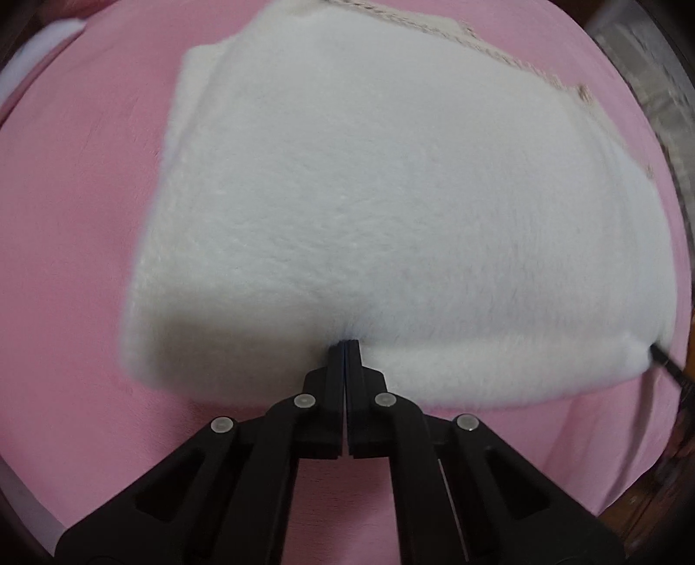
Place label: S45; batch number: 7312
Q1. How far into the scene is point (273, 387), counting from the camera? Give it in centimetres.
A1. 11.6

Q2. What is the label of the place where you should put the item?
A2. S45

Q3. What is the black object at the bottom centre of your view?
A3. Your gripper's jaws

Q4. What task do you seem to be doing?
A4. Folding a white fluffy cloth

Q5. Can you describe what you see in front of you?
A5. A white, fluffy piece of fabric lies folded on a pink surface, with braided-looking stitching along its far edge. My black gripper is in the foreground, with its fingertips at the near edge of the fabric. Another dark tip touches the fabric at the right side of the view.

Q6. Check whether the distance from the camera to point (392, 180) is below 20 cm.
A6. Yes.

